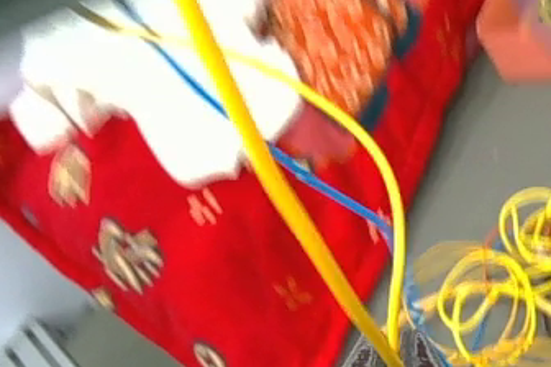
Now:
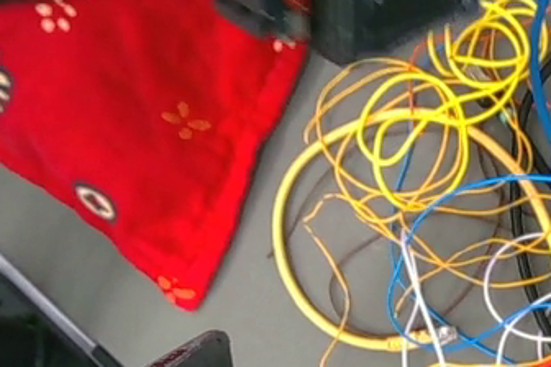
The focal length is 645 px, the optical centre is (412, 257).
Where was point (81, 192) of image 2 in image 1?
[198, 350]
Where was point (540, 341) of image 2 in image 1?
out of view
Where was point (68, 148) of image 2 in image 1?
[195, 312]
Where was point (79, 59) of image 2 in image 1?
[216, 241]
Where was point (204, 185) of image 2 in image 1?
[303, 348]
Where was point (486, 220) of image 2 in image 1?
out of view
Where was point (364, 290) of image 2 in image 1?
out of view
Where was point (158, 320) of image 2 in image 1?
out of view
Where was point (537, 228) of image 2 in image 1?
out of view
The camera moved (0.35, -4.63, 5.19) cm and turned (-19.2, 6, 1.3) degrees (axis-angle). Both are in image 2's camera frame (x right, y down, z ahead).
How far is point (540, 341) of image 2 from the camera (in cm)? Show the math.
Same point in image 1: out of view, so can't triangulate
Depth by eye ≈ 36.7 cm
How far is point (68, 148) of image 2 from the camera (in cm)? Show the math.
Same point in image 1: (195, 312)
Lens distortion: small
Corrected for the turn = (195, 312) rotated by (19.2, -6, -1.3) degrees = (108, 96)
Shift in y = 96 - 148 = -52 px
Pixels from centre = 96 - 257 = -161 px
Depth = (focal length × move down - pixels from centre × move ahead) / shift = (645 × (-4.63) - (-161) × 5.19) / (-52) = (-2986.35 - (-835.59)) / (-52) = -2150.76 / (-52) = 41.4 cm
